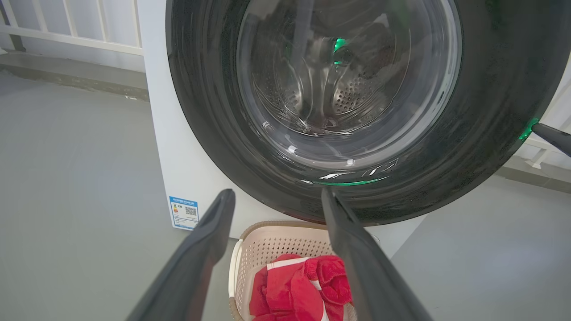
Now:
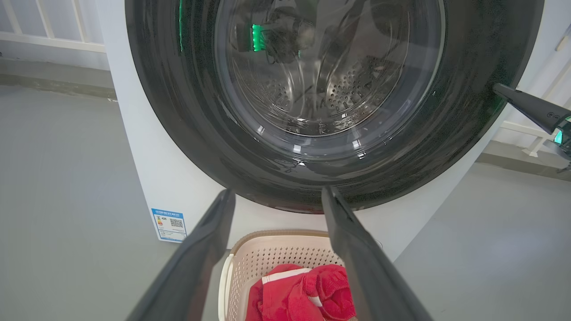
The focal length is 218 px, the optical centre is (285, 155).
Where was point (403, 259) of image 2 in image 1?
[400, 257]
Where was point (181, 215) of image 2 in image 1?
[196, 203]
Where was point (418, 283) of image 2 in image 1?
[413, 280]
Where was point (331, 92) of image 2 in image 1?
[337, 97]
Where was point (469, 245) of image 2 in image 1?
[465, 248]
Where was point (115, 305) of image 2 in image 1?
[131, 283]
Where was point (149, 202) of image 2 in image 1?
[168, 192]
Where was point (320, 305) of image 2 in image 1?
[320, 288]
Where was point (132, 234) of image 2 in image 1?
[147, 221]
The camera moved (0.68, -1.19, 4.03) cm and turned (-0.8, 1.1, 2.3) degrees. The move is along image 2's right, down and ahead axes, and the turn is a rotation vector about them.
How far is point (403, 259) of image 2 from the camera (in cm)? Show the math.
Same point in image 1: (400, 257)
Lens distortion: small
Without the rotation = (400, 257) rotated by (0.8, -1.1, -2.3) degrees = (398, 248)
Shift in y = 248 − 259 = -11 px
Pixels from centre = 248 − 155 = 93 px
Depth = (focal length × move down − pixels from centre × move ahead) ÷ shift = (218 × (-1.19) − 93 × 4.03) ÷ (-11) = (-259.42 − 374.79) ÷ (-11) = -634.21 ÷ (-11) = 57.7 cm
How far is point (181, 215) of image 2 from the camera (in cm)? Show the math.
Same point in image 1: (196, 203)
Lens distortion: small
Without the rotation = (196, 203) rotated by (0.8, -1.1, -2.3) degrees = (193, 204)
Shift in x = 193 − 181 = 12 px
Pixels from centre = 193 − 285 = -92 px
Depth = (focal length × move right − pixels from centre × move ahead) ÷ shift = (218 × 0.68 − (-92) × 4.03) ÷ 12 = (148.24 − (-370.76)) ÷ 12 = 519 ÷ 12 = 43.2 cm
